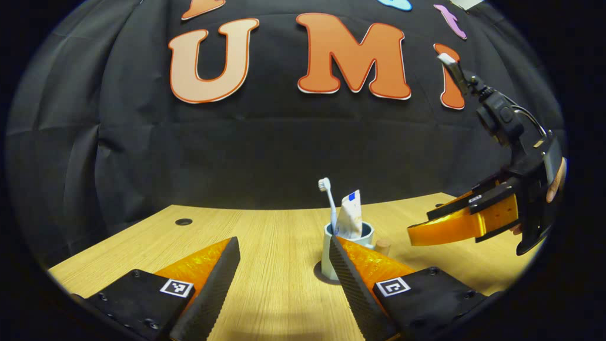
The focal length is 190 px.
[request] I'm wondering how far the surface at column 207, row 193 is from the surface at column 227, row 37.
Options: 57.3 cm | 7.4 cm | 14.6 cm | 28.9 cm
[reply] 57.3 cm
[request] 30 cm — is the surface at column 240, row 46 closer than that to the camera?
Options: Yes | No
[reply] No
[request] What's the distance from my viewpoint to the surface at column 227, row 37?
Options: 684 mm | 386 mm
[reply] 386 mm
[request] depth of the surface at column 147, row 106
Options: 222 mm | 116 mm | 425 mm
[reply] 425 mm
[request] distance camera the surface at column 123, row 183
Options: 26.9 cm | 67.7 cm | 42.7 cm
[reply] 42.7 cm
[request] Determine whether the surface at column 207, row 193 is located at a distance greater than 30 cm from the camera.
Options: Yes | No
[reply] Yes
